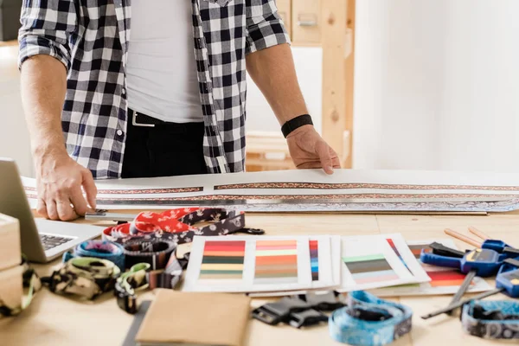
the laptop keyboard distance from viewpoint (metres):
2.2
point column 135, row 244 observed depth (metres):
2.0
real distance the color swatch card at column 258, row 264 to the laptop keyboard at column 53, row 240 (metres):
0.5
